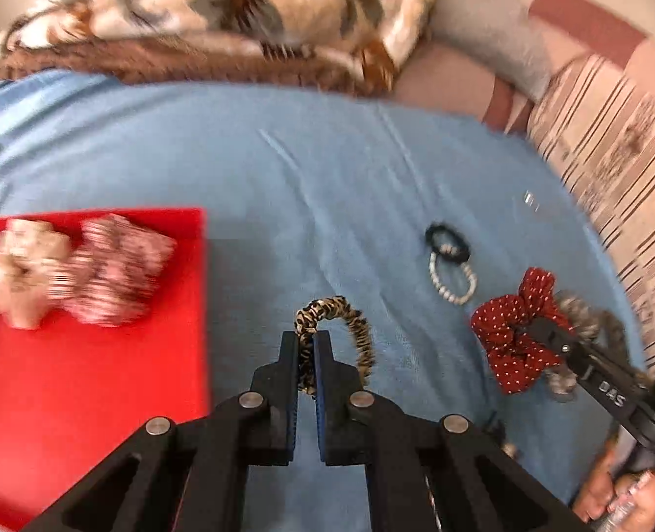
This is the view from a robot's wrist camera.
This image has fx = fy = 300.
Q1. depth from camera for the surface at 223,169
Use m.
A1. Approx. 0.276 metres.

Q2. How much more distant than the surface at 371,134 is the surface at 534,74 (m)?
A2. Approx. 0.063 metres.

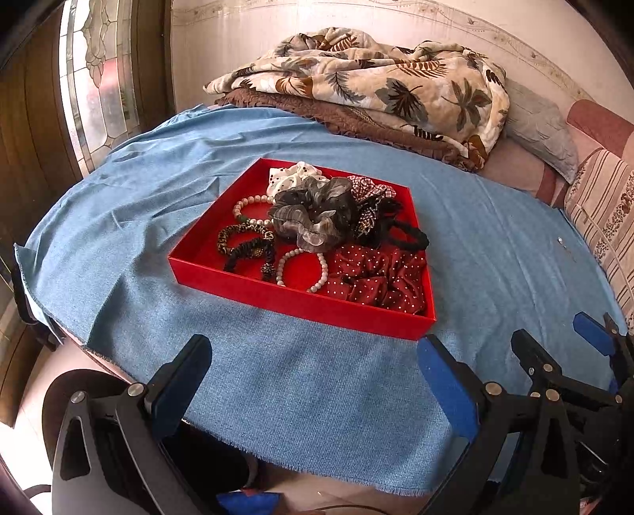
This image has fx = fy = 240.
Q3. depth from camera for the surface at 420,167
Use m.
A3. Approx. 0.496 metres.

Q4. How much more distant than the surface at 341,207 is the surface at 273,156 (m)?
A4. Approx. 0.172 metres.

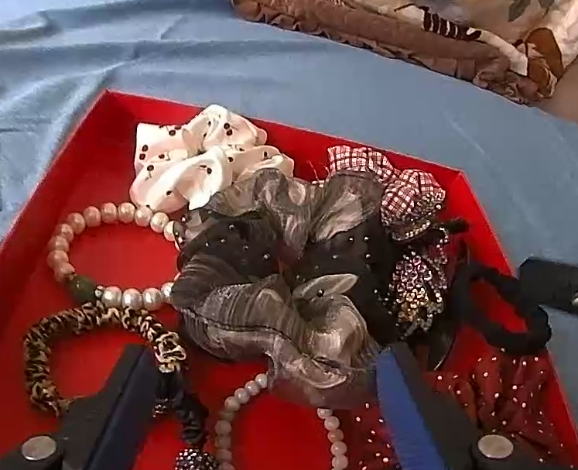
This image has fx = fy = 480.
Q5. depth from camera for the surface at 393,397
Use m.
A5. Approx. 0.099 metres.

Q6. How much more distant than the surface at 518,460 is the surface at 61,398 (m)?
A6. Approx. 0.078 metres.

